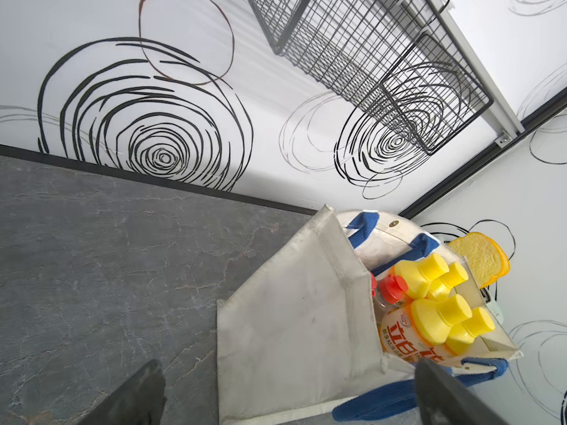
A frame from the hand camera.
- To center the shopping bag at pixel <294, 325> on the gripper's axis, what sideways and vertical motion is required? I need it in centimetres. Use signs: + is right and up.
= 0.6, -13.4
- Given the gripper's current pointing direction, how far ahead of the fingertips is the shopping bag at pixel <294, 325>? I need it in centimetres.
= 13.9
